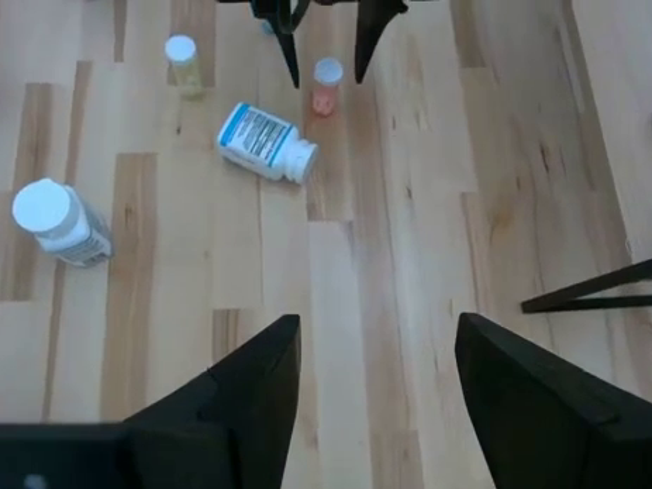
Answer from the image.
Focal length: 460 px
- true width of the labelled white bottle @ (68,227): 4.5 cm.
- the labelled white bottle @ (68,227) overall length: 8.5 cm.
